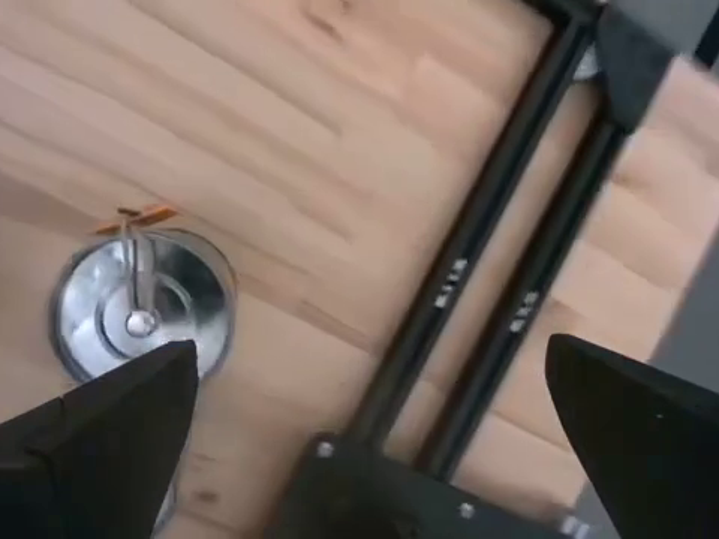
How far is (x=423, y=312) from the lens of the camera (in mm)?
306

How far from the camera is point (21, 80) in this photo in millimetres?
252

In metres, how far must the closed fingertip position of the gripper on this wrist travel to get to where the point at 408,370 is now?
0.20

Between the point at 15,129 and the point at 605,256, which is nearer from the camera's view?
the point at 15,129

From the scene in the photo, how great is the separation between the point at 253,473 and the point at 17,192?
0.22m

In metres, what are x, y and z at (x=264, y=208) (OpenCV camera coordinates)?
(-0.058, -0.037, 0.292)

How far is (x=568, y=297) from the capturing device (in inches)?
13.46

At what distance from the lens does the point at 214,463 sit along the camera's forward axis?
0.30 meters

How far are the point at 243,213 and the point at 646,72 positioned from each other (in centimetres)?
27.6

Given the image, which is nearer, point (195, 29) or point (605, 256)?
point (195, 29)

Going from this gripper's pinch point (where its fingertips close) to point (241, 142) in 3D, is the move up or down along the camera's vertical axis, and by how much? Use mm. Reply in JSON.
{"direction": "up", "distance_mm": 94}

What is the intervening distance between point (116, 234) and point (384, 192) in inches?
6.41

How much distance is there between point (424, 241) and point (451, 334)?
0.207 feet

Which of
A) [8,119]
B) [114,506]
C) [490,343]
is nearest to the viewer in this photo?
[114,506]

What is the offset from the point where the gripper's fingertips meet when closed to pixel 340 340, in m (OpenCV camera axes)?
(-0.017, 0.026, 0.201)

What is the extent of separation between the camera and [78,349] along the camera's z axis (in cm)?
26.8

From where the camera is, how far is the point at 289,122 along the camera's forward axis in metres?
0.29

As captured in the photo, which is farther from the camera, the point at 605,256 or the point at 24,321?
the point at 605,256

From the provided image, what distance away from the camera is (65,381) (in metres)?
0.27

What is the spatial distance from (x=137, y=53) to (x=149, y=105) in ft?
0.10

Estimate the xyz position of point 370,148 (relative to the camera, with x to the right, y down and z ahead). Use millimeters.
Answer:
(7, -75, 305)

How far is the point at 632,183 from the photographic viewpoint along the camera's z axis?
0.35m

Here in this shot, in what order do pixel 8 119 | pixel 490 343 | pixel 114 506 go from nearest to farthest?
pixel 114 506, pixel 8 119, pixel 490 343

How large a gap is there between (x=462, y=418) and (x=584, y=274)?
13.3 cm

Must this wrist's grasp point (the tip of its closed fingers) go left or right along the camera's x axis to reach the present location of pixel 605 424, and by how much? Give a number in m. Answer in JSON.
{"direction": "right", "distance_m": 0.040}

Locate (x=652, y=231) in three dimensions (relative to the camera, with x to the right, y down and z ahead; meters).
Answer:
(0.210, -0.027, 0.357)

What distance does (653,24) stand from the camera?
32.3 cm
